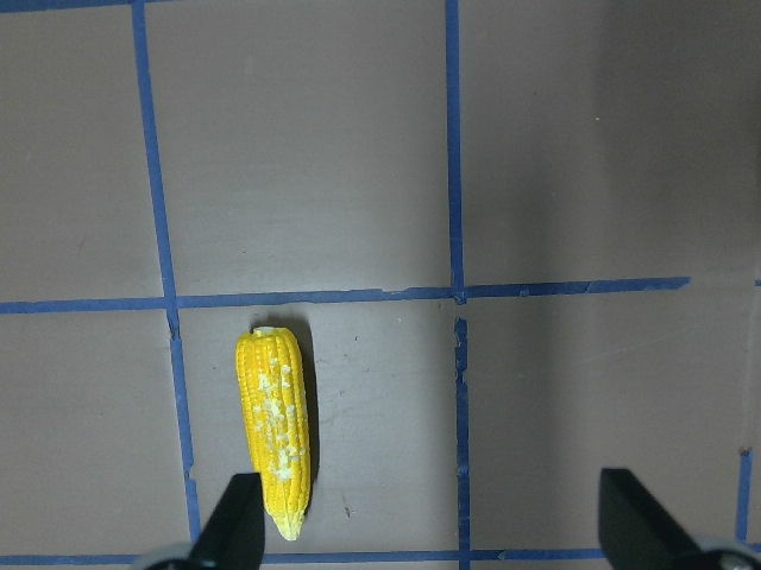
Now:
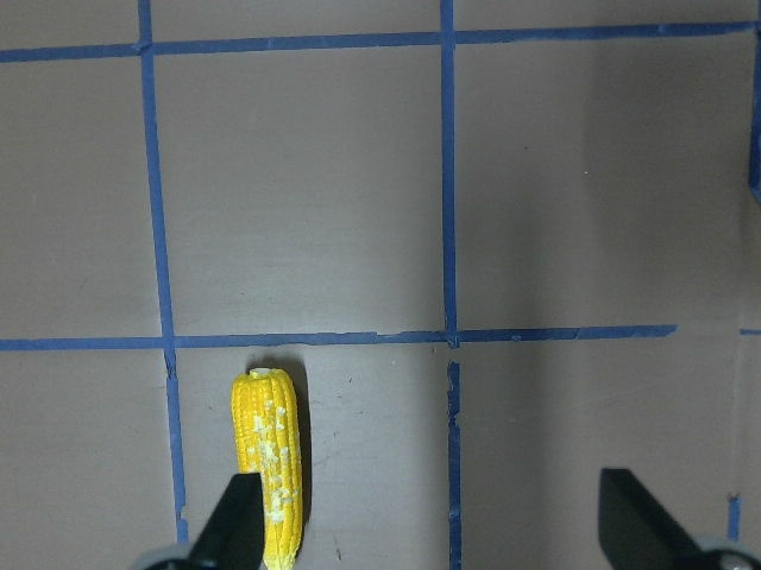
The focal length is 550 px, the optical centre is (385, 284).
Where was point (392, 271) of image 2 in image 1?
[397, 226]
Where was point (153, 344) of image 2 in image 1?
[156, 305]
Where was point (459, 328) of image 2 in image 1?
[466, 283]
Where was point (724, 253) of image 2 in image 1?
[740, 202]
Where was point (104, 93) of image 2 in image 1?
[94, 44]
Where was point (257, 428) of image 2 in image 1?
[262, 386]
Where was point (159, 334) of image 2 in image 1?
[161, 294]
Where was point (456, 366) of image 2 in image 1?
[463, 322]
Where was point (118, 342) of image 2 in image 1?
[119, 303]
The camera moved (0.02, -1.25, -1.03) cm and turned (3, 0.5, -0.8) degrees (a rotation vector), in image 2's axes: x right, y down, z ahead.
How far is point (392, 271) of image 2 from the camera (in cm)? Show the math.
Same point in image 1: (397, 226)
Lens distortion: small
Corrected for the turn = (397, 226) rotated by (-3, -0.5, 0.8) degrees = (393, 255)
Shift in y = 255 - 271 = -16 px
Pixels from centre = 255 - 284 = -29 px
Depth = (focal length * move down - pixels from centre * move ahead) / shift = (550 * (-1.25) - (-29) * (-1.03)) / (-16) = (-687.5 - 29.87) / (-16) = -717.37 / (-16) = 44.8 cm
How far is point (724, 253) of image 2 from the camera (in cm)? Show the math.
Same point in image 1: (740, 202)
Lens distortion: small
Corrected for the turn = (740, 202) rotated by (-3, -0.5, 0.8) degrees = (732, 236)
Shift in y = 236 - 253 = -17 px
Pixels from centre = 236 - 284 = -48 px
Depth = (focal length * move down - pixels from centre * move ahead) / shift = (550 * (-1.25) - (-48) * (-1.03)) / (-17) = (-687.5 - 49.44) / (-17) = -736.94 / (-17) = 43.3 cm
